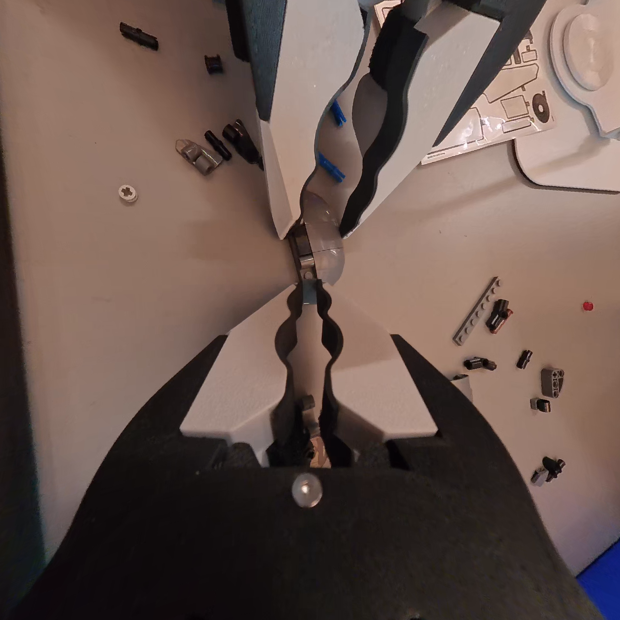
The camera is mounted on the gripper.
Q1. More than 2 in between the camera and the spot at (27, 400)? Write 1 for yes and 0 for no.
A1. 1

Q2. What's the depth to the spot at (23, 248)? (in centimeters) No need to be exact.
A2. 12 cm.

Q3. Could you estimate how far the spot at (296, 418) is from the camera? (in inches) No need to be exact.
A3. 6 in.

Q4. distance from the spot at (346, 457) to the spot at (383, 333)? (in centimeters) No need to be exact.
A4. 11 cm.

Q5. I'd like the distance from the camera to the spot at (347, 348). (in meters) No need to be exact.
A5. 0.09 m.

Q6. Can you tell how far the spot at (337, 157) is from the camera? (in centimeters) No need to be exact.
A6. 17 cm.

